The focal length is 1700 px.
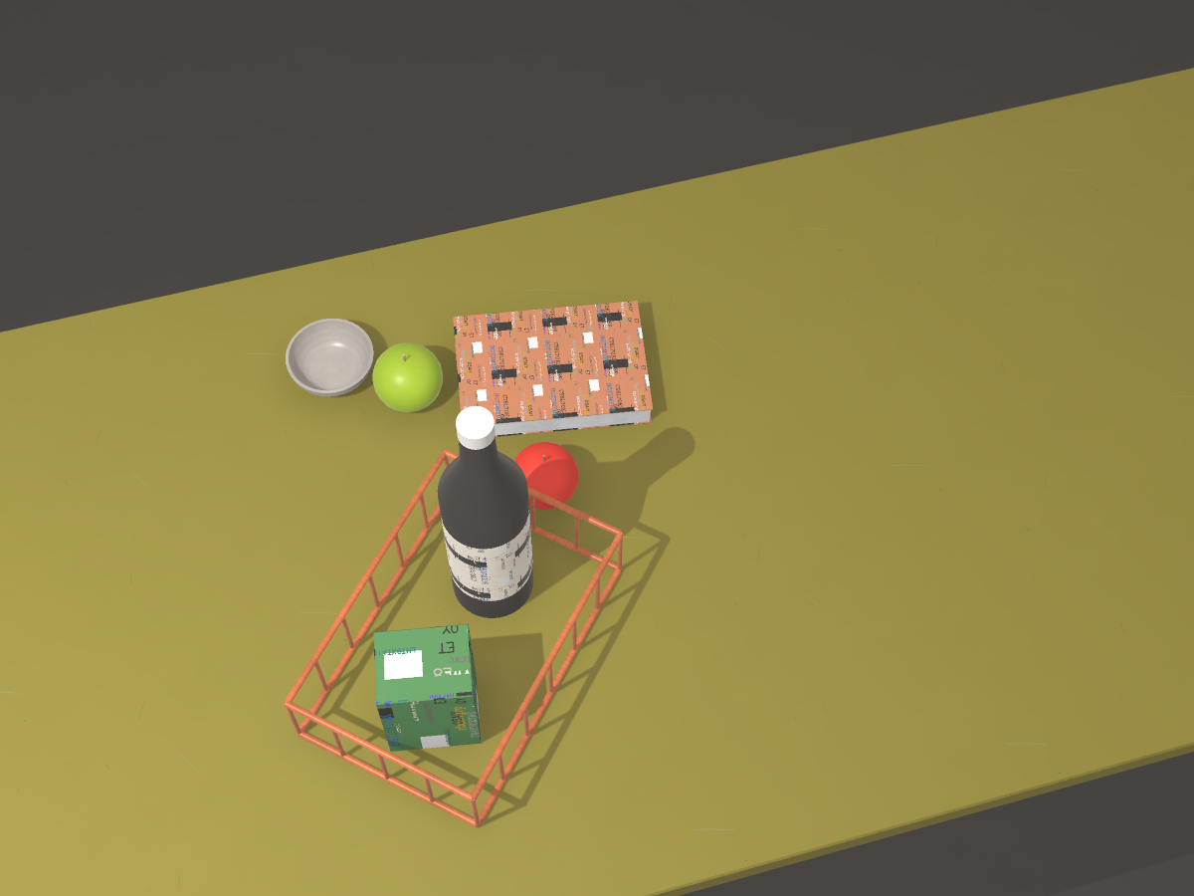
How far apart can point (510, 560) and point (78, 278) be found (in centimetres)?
129.3

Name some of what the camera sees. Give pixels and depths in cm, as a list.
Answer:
- book (554,367): 167.4 cm
- bottle (486,521): 140.6 cm

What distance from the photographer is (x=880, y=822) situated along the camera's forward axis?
1.485 meters

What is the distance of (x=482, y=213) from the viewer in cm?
257.4

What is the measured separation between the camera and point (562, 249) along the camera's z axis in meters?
1.775

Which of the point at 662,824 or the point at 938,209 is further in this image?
the point at 938,209

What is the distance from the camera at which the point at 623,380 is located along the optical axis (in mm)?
1667

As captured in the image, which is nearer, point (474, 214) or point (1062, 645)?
point (1062, 645)

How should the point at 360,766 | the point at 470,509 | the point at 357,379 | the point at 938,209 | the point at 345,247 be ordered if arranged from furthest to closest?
the point at 345,247
the point at 938,209
the point at 357,379
the point at 360,766
the point at 470,509

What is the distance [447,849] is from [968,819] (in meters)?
0.897

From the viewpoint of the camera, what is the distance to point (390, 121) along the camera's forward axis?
2.658 m

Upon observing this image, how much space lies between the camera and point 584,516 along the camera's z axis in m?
1.534

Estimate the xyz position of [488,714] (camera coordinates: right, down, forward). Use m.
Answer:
(-0.098, 0.240, 1.530)

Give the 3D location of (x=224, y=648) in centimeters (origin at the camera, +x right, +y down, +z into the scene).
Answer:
(-34.2, 18.4, 155.9)

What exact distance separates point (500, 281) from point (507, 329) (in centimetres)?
8.1

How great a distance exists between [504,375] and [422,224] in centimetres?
95.0

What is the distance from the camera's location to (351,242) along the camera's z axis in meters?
2.547

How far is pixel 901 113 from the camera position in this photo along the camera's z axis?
2672mm
